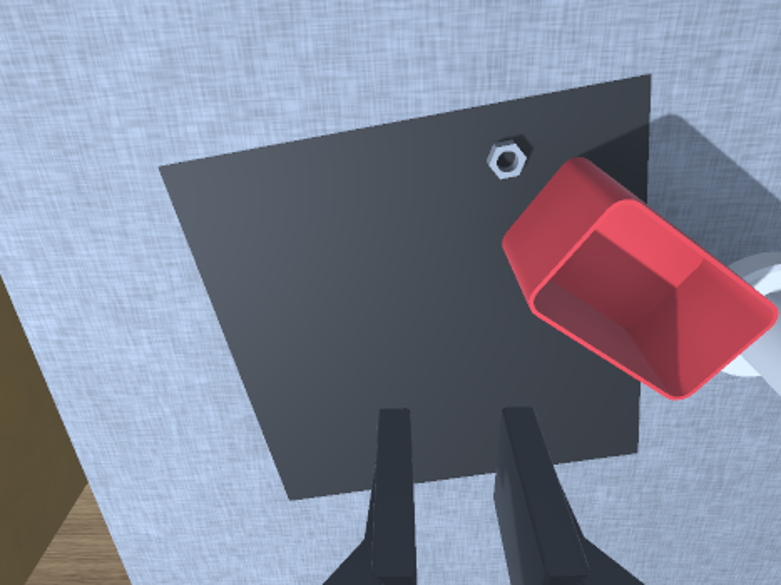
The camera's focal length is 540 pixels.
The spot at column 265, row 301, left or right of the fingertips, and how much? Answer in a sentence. Relative to the jaws, the side-to-side position of the spot at column 265, row 301 is 10.1 centimetres to the left.
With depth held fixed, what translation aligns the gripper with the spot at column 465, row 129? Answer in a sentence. To point right at the spot at column 465, row 129, I need to shift 3.1 centimetres to the right and 1.1 centimetres up.
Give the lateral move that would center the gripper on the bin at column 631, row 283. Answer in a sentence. The left/right displacement of the bin relative to the tool tip is 14.8 centimetres to the right.
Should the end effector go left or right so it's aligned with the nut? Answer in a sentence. With respect to the fingers, the nut is located on the right.
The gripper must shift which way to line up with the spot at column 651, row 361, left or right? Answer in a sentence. To line up with the spot at column 651, row 361, the gripper must shift right.
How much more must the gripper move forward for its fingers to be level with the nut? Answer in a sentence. The forward distance from the fingertips along the gripper's pointing direction to the nut is 24.7 centimetres.
